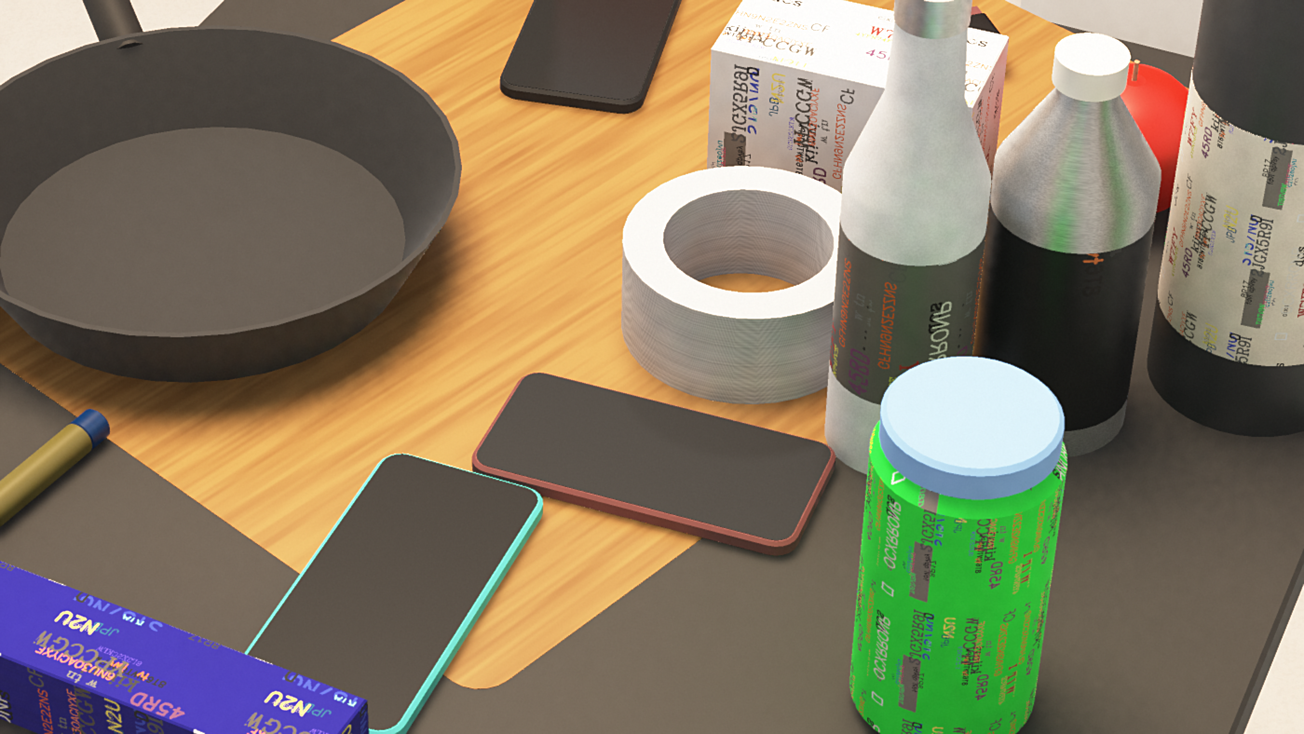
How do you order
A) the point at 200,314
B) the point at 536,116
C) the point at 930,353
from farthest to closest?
the point at 536,116 > the point at 200,314 > the point at 930,353

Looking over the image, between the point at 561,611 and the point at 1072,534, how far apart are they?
21.9cm

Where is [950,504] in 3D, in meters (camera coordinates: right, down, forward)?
(0.107, 0.049, 1.119)

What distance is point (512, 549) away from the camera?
127.7 cm

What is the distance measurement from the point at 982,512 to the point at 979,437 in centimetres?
2.7

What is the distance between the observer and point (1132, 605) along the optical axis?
4.165ft

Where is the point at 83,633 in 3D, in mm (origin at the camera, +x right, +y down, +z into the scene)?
(-218, 102, 1192)

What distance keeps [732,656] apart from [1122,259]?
9.04 inches

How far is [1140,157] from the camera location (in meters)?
1.266

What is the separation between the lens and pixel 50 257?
56.19 inches

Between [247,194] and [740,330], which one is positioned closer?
[740,330]

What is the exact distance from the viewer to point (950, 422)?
112.8cm

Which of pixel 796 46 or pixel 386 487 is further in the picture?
pixel 796 46

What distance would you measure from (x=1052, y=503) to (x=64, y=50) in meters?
1.872

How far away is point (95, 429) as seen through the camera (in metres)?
1.323

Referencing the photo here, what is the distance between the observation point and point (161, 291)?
4.625 feet

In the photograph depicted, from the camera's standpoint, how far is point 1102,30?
2859 mm
